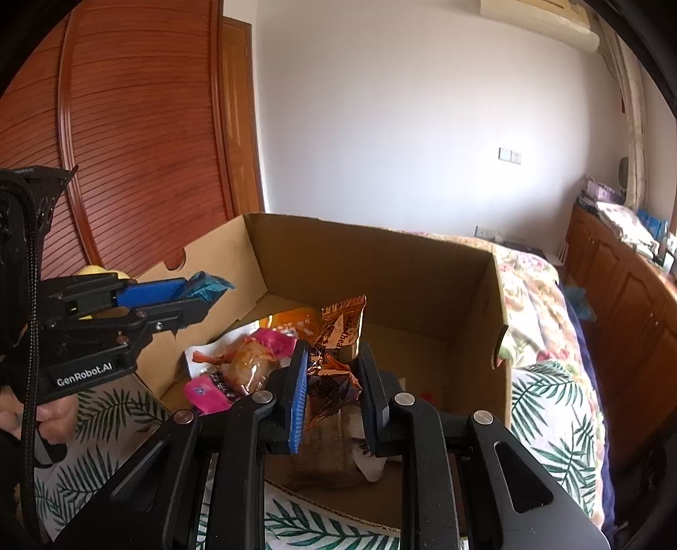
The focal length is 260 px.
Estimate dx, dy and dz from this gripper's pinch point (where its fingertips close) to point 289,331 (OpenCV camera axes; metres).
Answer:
(-0.049, 0.021, 0.159)

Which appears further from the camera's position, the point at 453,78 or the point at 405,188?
the point at 405,188

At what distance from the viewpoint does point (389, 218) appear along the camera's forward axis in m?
1.91

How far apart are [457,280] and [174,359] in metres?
0.32

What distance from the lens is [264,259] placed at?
0.35 meters

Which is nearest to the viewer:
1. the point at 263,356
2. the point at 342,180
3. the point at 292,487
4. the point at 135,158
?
the point at 292,487

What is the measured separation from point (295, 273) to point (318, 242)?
0.202 feet

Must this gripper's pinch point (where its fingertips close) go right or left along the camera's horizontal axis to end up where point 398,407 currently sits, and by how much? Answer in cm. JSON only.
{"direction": "right", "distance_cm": 1.9}

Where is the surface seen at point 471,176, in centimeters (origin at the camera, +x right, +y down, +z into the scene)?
(95.3, -71.0, 149.3)

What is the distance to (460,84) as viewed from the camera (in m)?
1.17

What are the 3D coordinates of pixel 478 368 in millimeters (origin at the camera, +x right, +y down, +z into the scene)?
(105, 63, 158)

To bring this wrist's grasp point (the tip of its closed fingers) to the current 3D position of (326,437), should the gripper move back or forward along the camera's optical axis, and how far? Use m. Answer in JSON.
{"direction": "forward", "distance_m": 0.042}

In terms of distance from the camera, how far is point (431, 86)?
1260 mm

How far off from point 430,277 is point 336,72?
187.5 centimetres

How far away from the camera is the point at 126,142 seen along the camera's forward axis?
0.57 m

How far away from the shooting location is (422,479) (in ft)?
0.14

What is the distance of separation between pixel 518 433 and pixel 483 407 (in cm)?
12.9

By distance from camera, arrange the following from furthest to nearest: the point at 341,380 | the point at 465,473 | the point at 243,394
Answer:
the point at 243,394
the point at 341,380
the point at 465,473

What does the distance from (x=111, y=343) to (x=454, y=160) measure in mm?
1877

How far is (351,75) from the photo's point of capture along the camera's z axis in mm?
1398

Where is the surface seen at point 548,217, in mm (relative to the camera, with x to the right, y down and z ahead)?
(1563, -457, 1360)

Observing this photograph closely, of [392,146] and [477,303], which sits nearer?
[477,303]

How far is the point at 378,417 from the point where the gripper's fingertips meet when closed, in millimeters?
62

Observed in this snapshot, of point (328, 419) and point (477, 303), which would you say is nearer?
point (328, 419)

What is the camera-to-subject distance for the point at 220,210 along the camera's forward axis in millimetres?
1104

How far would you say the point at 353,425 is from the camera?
0.603 feet

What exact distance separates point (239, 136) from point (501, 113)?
189.3cm
